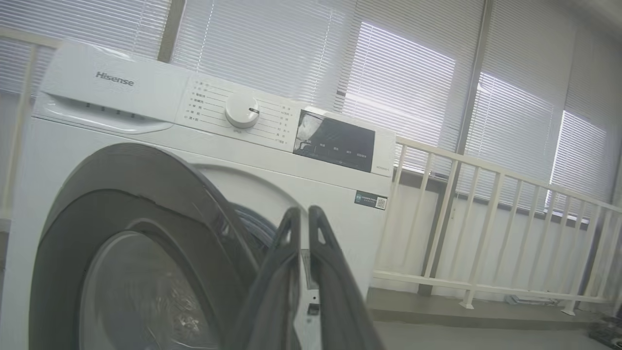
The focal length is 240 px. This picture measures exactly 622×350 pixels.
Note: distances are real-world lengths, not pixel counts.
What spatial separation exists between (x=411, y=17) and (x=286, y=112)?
1498mm

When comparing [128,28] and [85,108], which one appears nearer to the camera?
[85,108]

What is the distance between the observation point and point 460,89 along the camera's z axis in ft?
4.977

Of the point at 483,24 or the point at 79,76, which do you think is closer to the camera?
the point at 79,76

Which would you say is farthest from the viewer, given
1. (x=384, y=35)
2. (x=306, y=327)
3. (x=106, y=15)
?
(x=384, y=35)

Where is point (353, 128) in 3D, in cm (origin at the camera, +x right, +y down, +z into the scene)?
(7.5, -11.0, 43.7)

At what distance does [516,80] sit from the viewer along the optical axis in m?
1.602

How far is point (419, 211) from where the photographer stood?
1.501 m

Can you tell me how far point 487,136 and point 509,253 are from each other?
83.1 cm

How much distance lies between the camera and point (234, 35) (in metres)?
1.221

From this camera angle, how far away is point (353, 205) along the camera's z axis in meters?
0.433

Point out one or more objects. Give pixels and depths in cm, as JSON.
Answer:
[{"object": "white railing", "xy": [485, 194], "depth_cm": 154.0}]

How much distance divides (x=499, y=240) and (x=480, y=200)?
1.082 ft

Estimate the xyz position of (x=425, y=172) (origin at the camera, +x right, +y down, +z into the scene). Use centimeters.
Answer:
(69.7, -9.6, 146.4)

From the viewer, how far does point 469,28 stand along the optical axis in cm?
149.4

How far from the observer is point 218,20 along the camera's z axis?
119.8 cm

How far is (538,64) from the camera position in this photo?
64.11 inches

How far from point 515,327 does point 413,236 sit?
2.926ft
